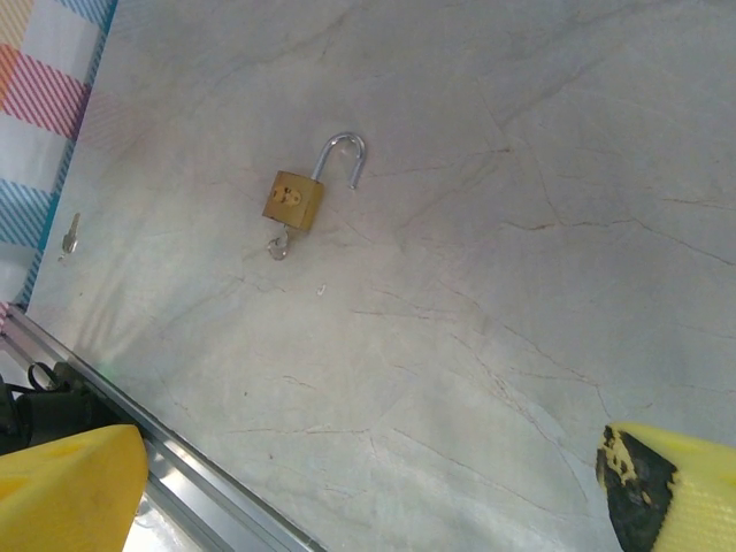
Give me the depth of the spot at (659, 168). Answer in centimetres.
22.6

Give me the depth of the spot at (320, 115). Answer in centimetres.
36.9

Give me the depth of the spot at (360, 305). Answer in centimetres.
31.5

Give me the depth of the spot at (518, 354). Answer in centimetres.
25.0

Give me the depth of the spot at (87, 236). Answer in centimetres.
56.4

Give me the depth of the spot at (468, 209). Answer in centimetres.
28.2

